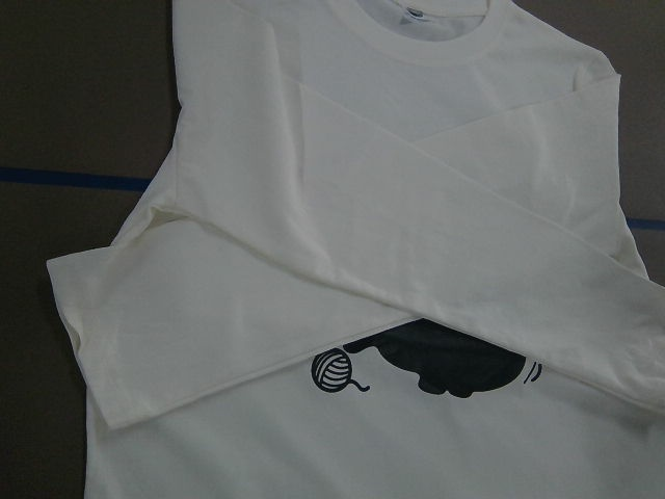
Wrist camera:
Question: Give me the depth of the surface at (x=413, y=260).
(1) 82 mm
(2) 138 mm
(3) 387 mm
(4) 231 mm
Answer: (3) 387 mm

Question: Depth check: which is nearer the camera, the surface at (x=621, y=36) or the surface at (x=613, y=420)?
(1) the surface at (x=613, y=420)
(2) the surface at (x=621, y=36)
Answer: (1) the surface at (x=613, y=420)

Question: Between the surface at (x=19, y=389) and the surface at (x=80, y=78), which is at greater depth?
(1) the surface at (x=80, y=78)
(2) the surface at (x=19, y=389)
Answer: (1) the surface at (x=80, y=78)

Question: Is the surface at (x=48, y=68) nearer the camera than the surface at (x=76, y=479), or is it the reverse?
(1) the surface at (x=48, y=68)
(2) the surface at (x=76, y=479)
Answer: (2) the surface at (x=76, y=479)

